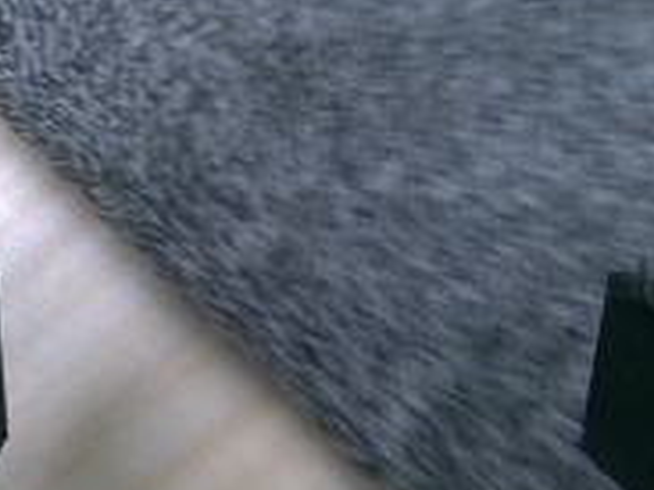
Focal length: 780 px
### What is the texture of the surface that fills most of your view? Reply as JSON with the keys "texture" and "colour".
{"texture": "fuzzy and flecked", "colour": "grey"}

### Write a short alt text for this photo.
A blurry view of a fuzzy grey, carpet-like surface beside a smooth pale one, with dark gripper parts at the edges.

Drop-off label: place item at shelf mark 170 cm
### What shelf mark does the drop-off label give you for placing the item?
170 cm

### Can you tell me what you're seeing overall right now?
I see a fuzzy grey surface, probably a carpet or rug, filling most of the view, with a smooth pale beige surface at the lower left. Dark parts, likely my gripper, show at the left and right edges. The picture is blurry, and I don't see any separate object lying on either surface.

### I need to know: is the point at (469, 116) over 0.2 metres from the camera?
no

